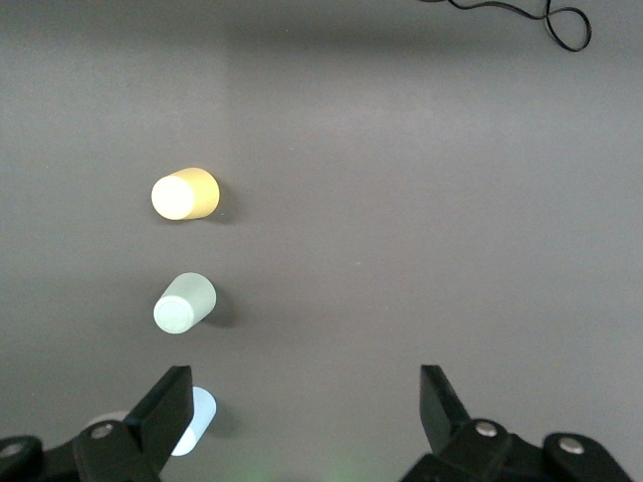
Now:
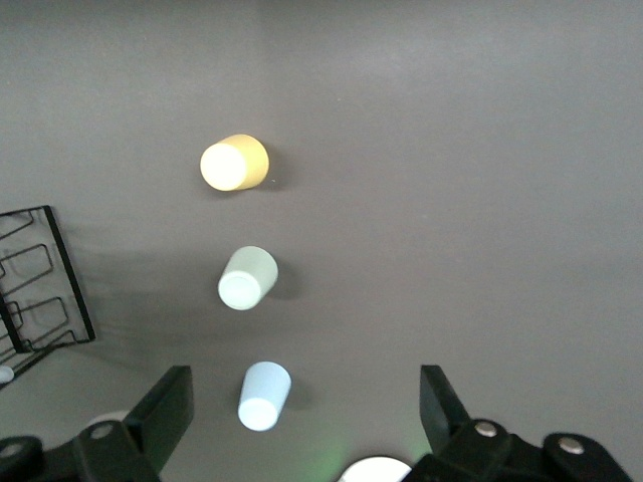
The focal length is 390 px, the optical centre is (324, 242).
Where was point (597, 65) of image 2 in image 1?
[516, 151]
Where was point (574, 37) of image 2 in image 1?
[498, 125]
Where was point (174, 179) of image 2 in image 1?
[127, 200]
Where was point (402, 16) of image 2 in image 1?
[354, 85]
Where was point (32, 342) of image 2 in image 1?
out of view
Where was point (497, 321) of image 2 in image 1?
[417, 368]
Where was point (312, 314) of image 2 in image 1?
[245, 344]
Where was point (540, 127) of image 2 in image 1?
[466, 196]
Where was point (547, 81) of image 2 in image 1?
[474, 158]
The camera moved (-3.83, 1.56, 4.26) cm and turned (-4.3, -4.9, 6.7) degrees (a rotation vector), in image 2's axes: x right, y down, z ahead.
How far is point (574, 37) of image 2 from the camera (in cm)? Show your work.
In image 1: (498, 125)
Lens distortion: small
Corrected for the turn = (498, 125) rotated by (4.3, 4.9, -6.7) degrees = (527, 63)
Disparity in x = 527 - 574 = -47 px
Pixels from centre = 527 - 324 = 203 px
Depth = (focal length * move right - pixels from centre * move ahead) / disparity = (390 * (-3.83) - 203 * 4.26) / (-47) = (-1493.7 - 864.78) / (-47) = -2358.48 / (-47) = 50.2 cm
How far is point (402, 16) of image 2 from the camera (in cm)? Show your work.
In image 1: (354, 85)
Lens distortion: small
Corrected for the turn = (354, 85) rotated by (4.3, 4.9, -6.7) degrees = (368, 44)
Disparity in x = 368 - 402 = -34 px
Pixels from centre = 368 - 324 = 44 px
Depth = (focal length * move right - pixels from centre * move ahead) / disparity = (390 * (-3.83) - 44 * 4.26) / (-34) = (-1493.7 - 187.44) / (-34) = -1681.14 / (-34) = 49.4 cm
